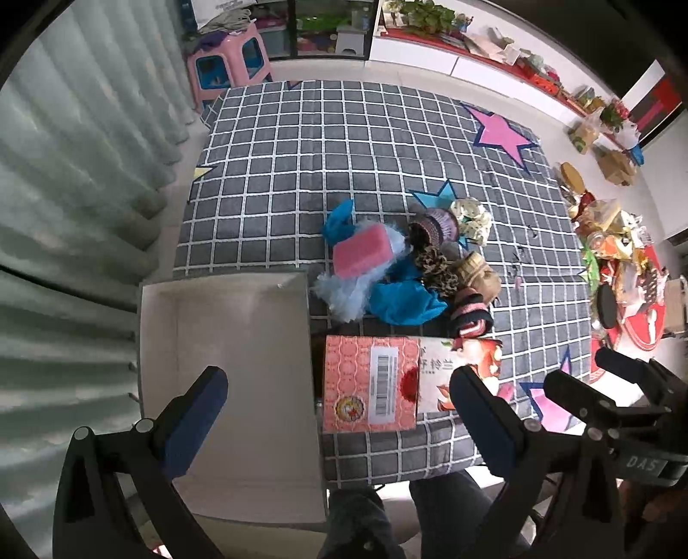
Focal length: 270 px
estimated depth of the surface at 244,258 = 36.2 centimetres
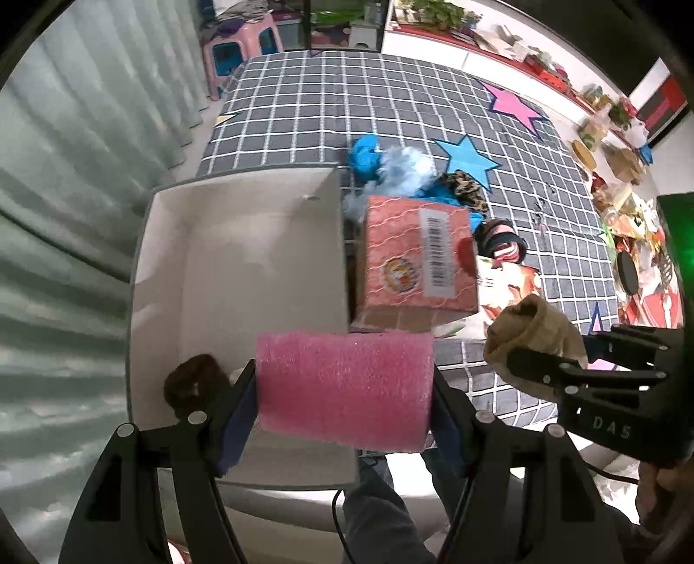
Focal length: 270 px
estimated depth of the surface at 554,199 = 37.2 centimetres
